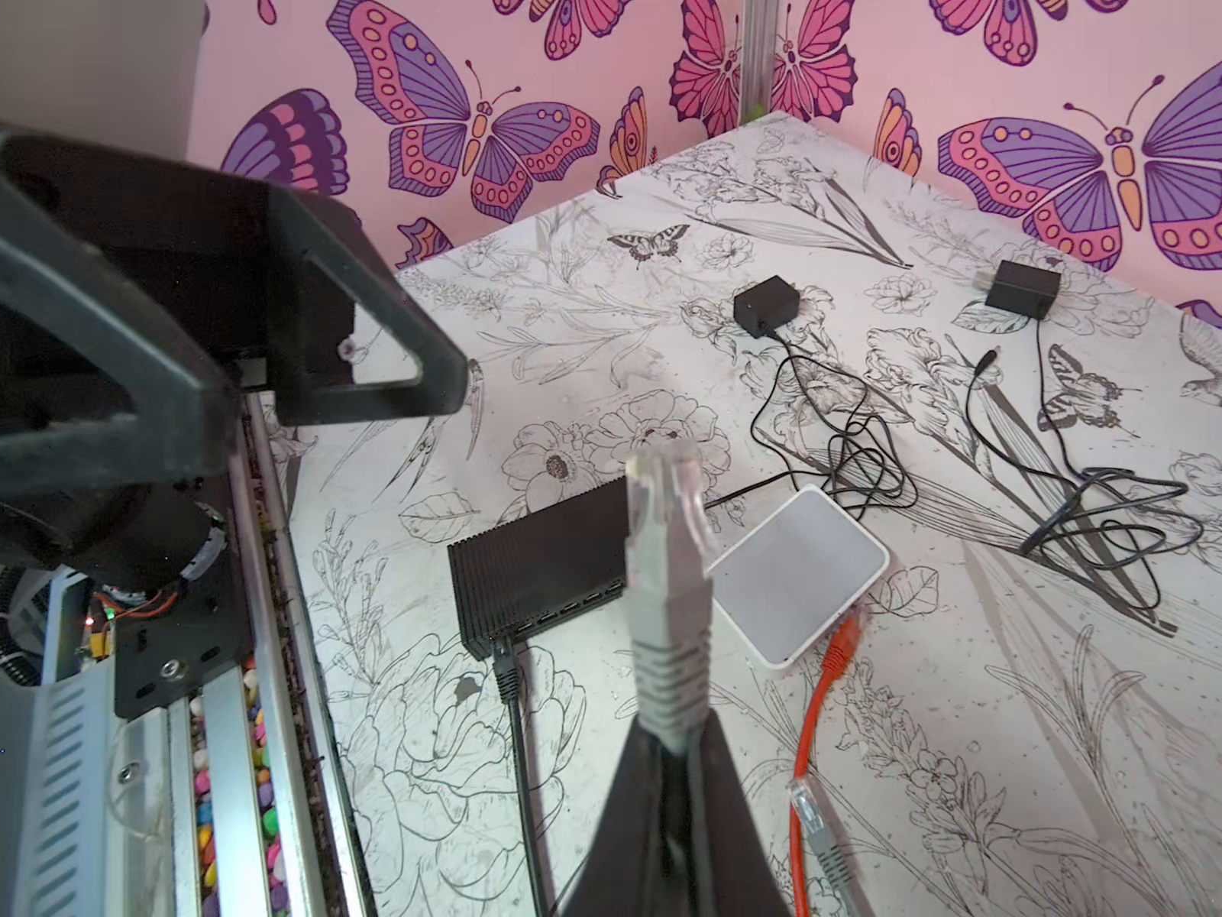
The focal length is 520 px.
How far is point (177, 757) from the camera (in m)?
0.293
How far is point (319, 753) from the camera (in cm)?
29.7
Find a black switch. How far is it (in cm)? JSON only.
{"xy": [538, 568], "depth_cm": 32.2}
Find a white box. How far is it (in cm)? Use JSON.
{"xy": [800, 571], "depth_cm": 31.3}
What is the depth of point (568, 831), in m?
0.264
